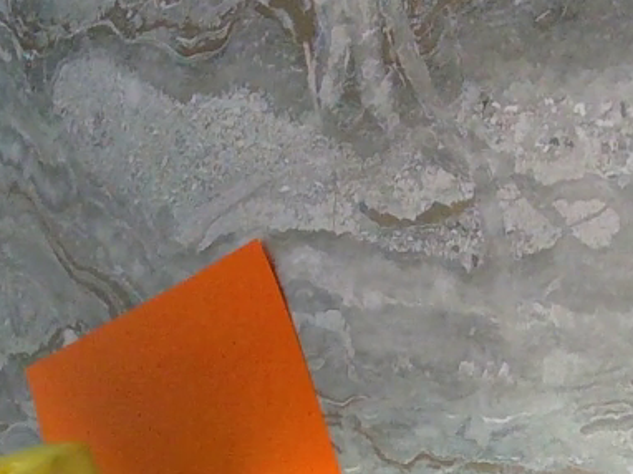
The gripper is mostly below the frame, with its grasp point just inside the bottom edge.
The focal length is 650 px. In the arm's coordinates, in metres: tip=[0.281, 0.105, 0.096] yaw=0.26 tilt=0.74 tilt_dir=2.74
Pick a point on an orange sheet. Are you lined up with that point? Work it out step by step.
Orange sheet: pixel (188, 395)
Where the gripper would land if lowered straight down: (610, 362)
Gap right in the image: about -0.168 m
Gap up in the image: about -0.031 m
Image right, in the arm's axes = (cos(yaw), sin(yaw)) = (cos(0.26), sin(0.26)) = (0.966, 0.257)
Image up, in the arm's axes = (-sin(yaw), cos(yaw)) = (-0.257, 0.966)
Move = gap right * image right + gap up * image up = -0.168 * (0.966, 0.257) + (-0.031) * (-0.257, 0.966) = (-0.154, -0.073) m
Goal = tip + move = (0.281, 0.105) + (-0.154, -0.073) = (0.127, 0.032) m
Length of the move = sqrt((-0.154)^2 + (-0.073)^2) = 0.170 m
Lined up (within 0.02 m)? 0.170 >= 0.02, so no
